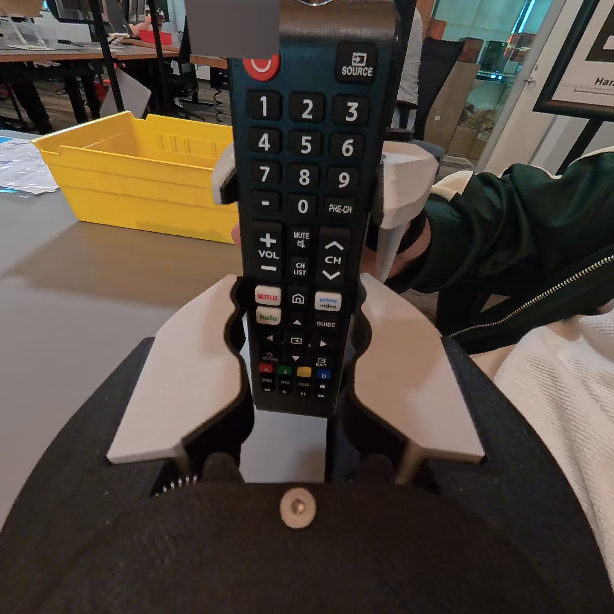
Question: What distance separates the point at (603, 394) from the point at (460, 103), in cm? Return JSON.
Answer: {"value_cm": 446.1}

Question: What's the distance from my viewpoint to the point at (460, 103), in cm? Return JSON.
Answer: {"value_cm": 355.0}

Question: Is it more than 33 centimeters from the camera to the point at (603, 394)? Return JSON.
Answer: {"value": false}

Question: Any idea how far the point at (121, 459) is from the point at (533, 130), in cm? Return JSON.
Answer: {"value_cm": 373.5}

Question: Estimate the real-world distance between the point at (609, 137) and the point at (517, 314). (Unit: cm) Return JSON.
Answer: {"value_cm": 278.3}

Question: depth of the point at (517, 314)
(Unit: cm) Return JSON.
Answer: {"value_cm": 31.8}

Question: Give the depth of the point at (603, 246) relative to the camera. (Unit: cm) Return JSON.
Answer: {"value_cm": 29.4}

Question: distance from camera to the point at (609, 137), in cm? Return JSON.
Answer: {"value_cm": 206.3}

